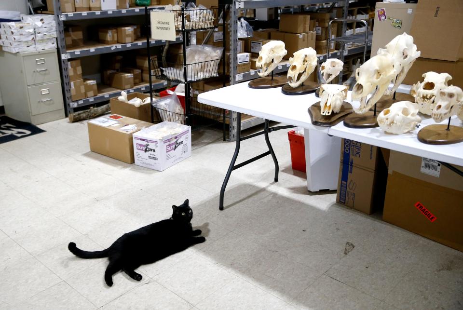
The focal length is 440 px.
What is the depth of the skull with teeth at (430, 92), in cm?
214.3
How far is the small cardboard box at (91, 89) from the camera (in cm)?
503.9
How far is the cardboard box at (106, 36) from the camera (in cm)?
520.5
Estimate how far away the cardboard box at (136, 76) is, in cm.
559.0
